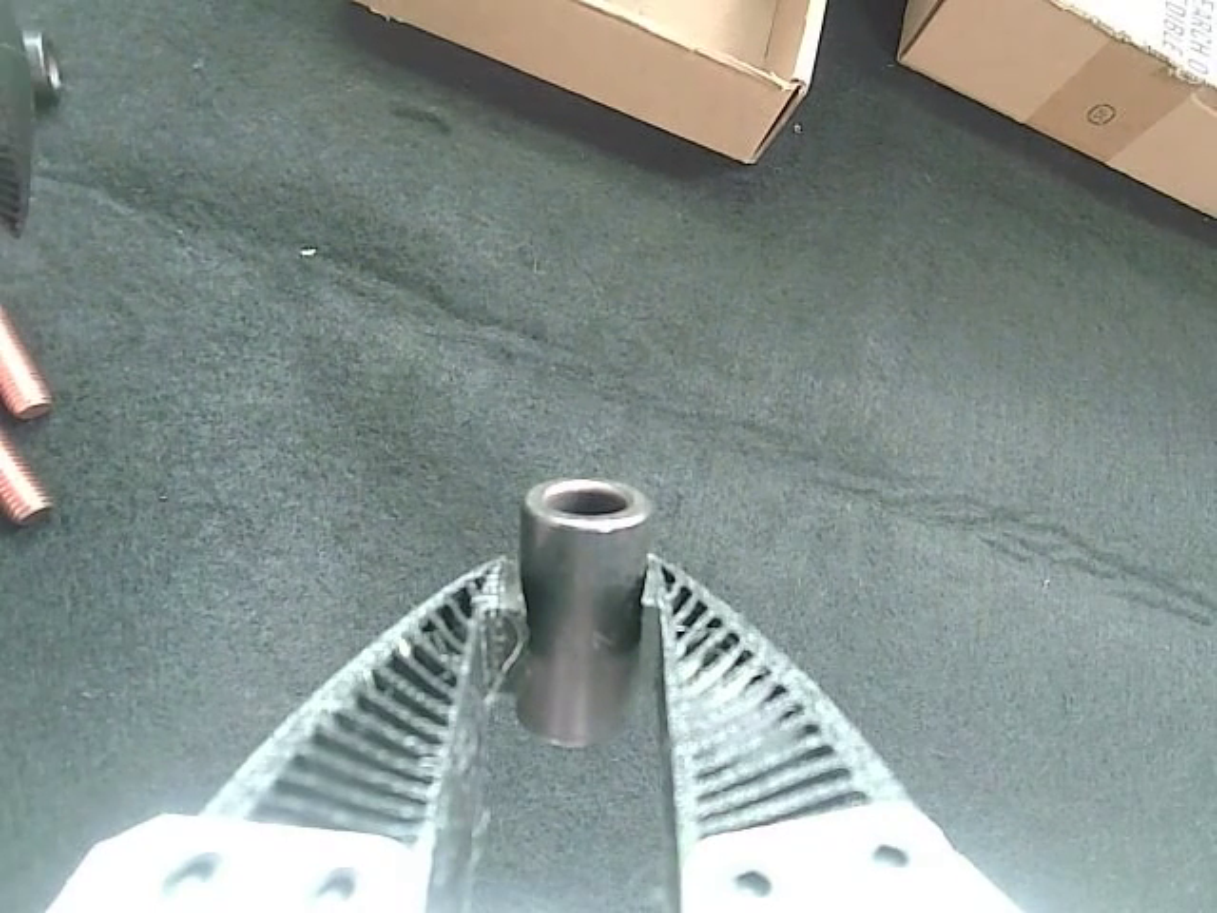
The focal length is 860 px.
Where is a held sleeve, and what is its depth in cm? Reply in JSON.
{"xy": [584, 638], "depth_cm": 12.1}
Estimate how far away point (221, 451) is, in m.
0.231
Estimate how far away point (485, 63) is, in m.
0.301
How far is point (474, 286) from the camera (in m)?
0.269
